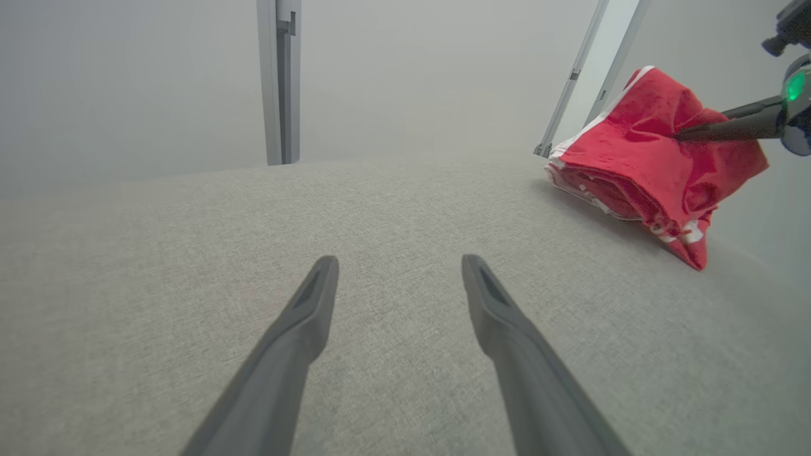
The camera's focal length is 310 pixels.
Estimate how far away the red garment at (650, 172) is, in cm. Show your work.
Actual size: about 13.4 cm
Opposite edges: (621, 219), (697, 98)
Size in the image = sqrt((697 - 621)^2 + (219 - 98)^2) = 143 px
Depth = focal length * actual size / size in the image = 310 * 13.4 / 143 = 29.0 cm
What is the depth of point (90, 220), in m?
0.193
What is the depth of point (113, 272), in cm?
15.7
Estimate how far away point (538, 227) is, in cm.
27.8
